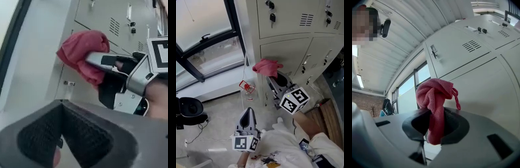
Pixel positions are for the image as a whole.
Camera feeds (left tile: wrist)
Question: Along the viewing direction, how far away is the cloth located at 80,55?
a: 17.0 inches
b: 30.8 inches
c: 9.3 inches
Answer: c

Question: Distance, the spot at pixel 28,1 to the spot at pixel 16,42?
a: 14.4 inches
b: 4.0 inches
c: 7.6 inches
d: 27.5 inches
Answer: a

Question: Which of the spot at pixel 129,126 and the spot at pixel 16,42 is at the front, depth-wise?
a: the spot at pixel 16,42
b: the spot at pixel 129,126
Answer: b

